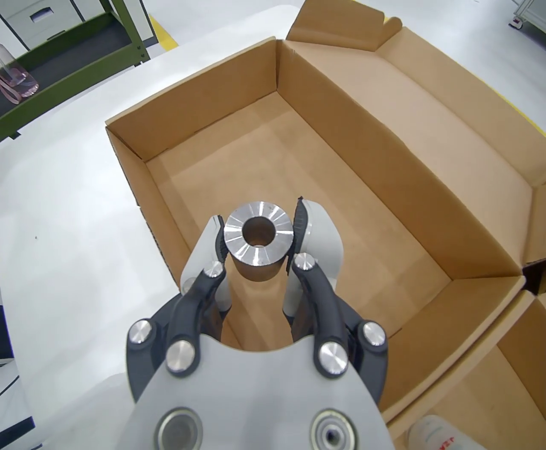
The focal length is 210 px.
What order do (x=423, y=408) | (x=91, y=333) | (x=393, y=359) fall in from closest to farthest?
(x=423, y=408)
(x=393, y=359)
(x=91, y=333)

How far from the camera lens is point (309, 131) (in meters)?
0.25

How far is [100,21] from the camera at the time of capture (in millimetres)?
722

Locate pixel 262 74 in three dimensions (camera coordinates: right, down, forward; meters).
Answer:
(-0.002, -0.178, 0.246)

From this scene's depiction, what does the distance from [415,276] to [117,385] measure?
30.2 cm

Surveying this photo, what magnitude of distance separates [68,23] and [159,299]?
1.96 meters

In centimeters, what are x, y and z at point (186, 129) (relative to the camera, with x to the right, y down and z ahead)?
(-9.5, -10.9, 24.9)

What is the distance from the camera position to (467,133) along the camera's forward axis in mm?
240

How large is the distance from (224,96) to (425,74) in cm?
30.2

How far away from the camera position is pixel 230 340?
0.17m

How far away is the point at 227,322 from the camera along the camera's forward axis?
0.19 metres

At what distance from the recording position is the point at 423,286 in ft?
0.61

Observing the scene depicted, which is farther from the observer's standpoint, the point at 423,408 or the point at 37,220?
the point at 37,220

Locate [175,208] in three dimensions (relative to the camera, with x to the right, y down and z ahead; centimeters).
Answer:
(-9.9, -1.1, 23.0)

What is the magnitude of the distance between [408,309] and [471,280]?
0.193 feet

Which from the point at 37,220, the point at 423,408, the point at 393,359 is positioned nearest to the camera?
the point at 423,408

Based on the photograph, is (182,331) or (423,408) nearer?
(182,331)

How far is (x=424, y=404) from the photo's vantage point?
107 mm

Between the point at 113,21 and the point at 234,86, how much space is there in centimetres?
99.1

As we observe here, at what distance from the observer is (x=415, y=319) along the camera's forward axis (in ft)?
0.57

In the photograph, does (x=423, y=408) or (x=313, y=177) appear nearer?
(x=423, y=408)

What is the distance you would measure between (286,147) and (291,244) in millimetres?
171

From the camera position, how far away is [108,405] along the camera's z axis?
175 millimetres
